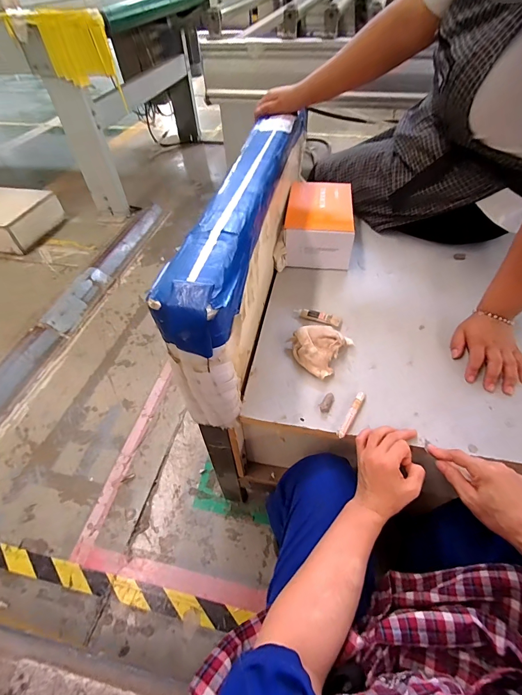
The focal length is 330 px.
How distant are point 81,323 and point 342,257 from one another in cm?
117.5

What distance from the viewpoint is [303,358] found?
1.925ft

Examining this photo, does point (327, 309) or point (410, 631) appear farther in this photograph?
point (327, 309)

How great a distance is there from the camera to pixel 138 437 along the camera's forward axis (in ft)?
3.512

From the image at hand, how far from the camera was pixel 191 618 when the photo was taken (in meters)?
0.764

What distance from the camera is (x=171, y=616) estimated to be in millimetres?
773

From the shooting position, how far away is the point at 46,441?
1083 mm

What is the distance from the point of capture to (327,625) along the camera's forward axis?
0.353m

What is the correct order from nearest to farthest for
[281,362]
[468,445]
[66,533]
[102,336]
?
[468,445], [281,362], [66,533], [102,336]

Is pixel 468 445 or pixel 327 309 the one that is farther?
pixel 327 309

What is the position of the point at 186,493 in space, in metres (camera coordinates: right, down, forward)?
(-0.216, 0.424, 0.951)

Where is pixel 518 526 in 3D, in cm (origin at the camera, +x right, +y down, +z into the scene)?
(29.5, 20.5, 37.7)

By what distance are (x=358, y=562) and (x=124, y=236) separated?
1.856m

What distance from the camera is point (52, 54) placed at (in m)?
1.390

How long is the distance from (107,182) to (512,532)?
219.9 cm

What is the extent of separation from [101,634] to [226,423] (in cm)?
65.6

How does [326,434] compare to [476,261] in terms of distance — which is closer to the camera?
[326,434]

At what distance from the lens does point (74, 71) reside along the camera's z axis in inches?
56.34

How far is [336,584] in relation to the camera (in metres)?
0.377

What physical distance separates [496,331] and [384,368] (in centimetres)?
20.8

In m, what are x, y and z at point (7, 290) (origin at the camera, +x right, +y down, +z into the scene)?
(-1.274, -0.286, 1.652)

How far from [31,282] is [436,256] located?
6.039ft

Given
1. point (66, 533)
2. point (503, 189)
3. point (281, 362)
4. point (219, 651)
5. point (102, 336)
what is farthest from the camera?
point (102, 336)
